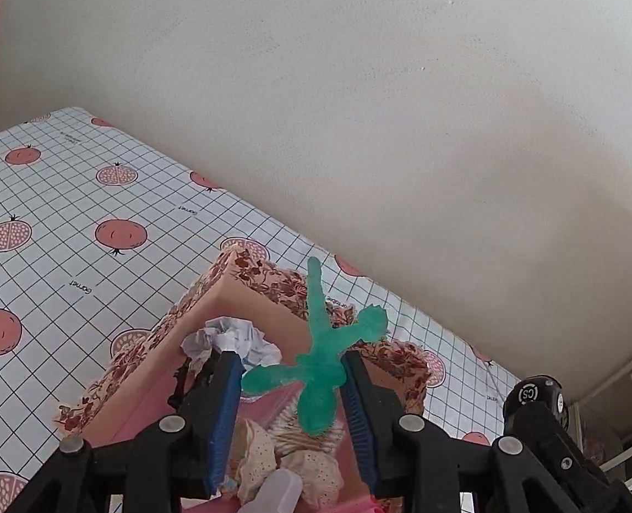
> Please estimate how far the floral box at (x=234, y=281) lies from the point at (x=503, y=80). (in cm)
Roughly 45.6 centimetres.
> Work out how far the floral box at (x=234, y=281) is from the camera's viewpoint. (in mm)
It's roughly 329 millimetres from the lens.
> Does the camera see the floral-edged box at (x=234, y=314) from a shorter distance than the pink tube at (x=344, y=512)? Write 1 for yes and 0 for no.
0
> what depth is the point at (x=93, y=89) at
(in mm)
About 623 millimetres from the camera.
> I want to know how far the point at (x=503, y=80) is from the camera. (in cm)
Maybe 38.6 centimetres.
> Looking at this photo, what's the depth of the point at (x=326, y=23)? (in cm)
The point at (x=326, y=23) sits about 43.0 centimetres away.
